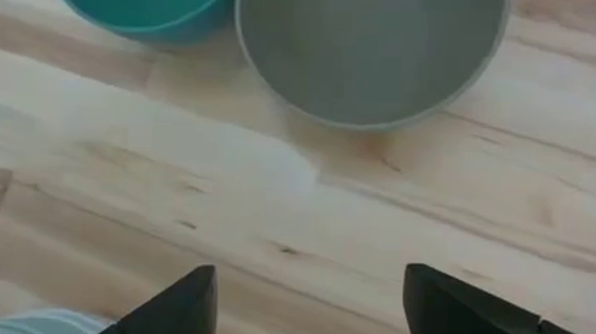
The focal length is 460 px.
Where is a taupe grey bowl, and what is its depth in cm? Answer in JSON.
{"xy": [370, 19], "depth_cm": 30.1}
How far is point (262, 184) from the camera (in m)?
0.334
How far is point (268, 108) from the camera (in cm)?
33.9
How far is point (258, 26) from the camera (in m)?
0.278
